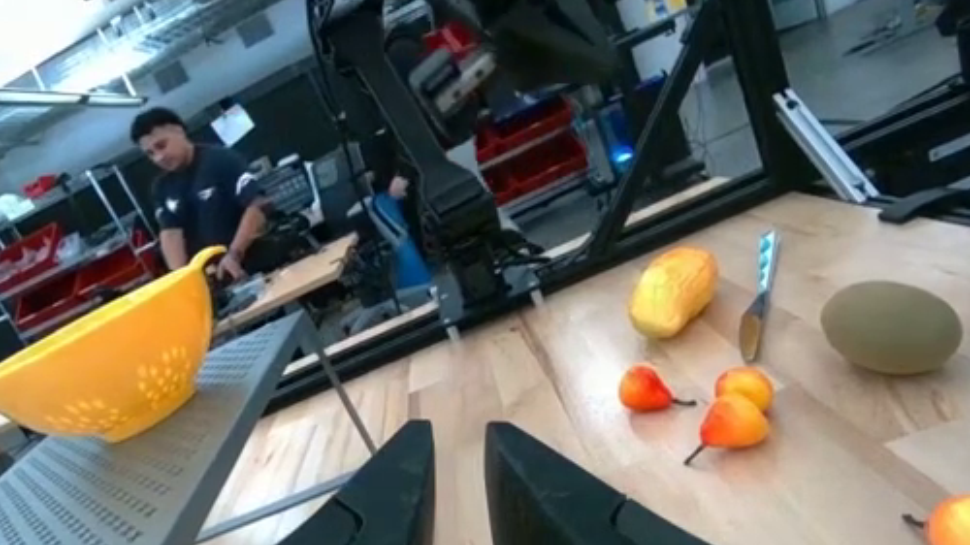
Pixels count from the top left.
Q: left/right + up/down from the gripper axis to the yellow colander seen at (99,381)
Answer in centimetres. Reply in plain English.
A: In the tool frame, pointing the fingers straight at the yellow colander seen at (99,381) calls for a shift of 17.7 cm left and 7.9 cm down.
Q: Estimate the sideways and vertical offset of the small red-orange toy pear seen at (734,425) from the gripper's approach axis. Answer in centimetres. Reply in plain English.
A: The in-plane displacement from the gripper axis to the small red-orange toy pear seen at (734,425) amounts to 17.7 cm right and 11.0 cm down.
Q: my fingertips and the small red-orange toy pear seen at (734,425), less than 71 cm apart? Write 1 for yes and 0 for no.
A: 1
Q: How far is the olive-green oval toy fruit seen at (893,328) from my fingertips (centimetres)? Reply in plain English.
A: The distance separating the olive-green oval toy fruit seen at (893,328) from the fingertips is 35.3 cm.
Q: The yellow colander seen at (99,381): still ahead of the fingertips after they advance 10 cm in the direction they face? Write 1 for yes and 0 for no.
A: 1
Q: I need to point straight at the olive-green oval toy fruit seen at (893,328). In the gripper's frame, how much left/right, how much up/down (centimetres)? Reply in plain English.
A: Aligning the claw with the olive-green oval toy fruit seen at (893,328) in the end effector's frame takes 26.0 cm right and 5.4 cm down.
